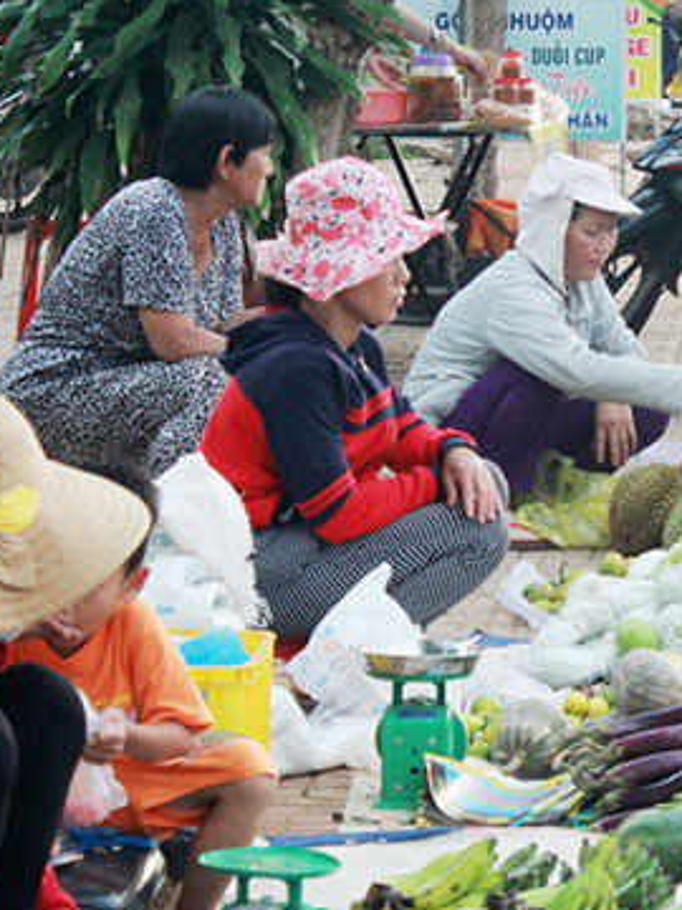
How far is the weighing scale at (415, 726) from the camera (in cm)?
520.3
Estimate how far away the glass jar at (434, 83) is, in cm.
1020.3
